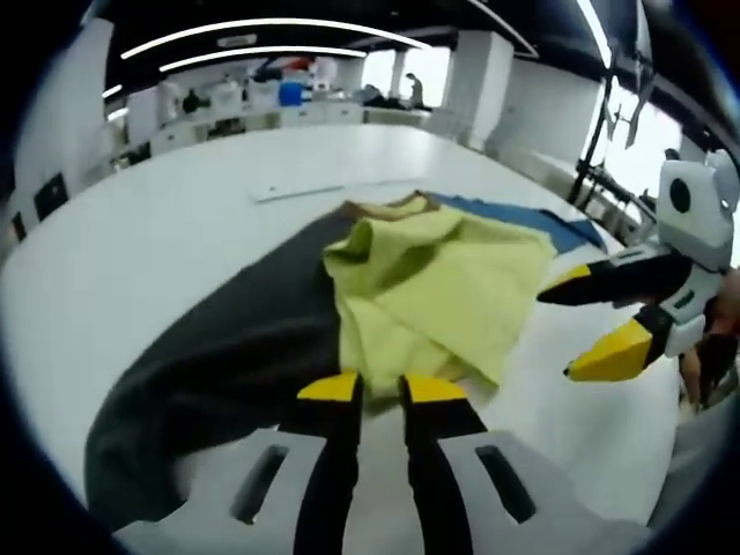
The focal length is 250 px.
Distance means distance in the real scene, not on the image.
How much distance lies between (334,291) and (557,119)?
4.827 m

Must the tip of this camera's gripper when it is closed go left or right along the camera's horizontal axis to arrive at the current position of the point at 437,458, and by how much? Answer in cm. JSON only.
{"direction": "right", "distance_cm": 1.9}

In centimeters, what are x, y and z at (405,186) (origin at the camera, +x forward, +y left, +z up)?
(36.1, -4.1, 13.1)

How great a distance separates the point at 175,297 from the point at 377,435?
17.9cm

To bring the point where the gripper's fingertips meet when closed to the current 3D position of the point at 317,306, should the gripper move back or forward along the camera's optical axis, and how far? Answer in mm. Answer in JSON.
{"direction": "forward", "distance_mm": 38}

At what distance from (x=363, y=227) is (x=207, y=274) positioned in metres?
0.138

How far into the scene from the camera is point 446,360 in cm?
13.8

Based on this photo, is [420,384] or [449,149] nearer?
[420,384]

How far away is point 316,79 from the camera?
4.331 meters

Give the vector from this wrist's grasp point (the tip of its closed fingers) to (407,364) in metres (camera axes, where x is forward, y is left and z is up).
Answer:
(0.005, -0.019, -0.001)

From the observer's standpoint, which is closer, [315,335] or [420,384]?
[420,384]

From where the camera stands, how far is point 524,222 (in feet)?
1.085

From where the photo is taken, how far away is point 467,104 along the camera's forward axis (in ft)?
10.662

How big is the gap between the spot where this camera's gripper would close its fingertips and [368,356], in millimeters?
6

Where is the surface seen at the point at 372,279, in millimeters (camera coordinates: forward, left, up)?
(171, 4, -5)

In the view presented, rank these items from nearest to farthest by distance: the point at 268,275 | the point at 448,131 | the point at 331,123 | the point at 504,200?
the point at 268,275 < the point at 504,200 < the point at 331,123 < the point at 448,131

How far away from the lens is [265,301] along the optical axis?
6.26 inches

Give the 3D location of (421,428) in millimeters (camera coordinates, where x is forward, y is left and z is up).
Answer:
(68, -14, -51)

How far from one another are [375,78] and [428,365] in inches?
261.19

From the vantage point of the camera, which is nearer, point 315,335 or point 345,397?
point 345,397

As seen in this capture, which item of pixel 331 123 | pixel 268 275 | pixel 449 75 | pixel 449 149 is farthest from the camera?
pixel 449 75

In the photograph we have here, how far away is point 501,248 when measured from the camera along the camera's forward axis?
0.222 metres

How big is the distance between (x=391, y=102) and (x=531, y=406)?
281.1cm

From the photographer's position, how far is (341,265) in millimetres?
175

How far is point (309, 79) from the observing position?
4262mm

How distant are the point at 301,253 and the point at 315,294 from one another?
5.1 centimetres

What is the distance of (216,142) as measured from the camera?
0.542 metres
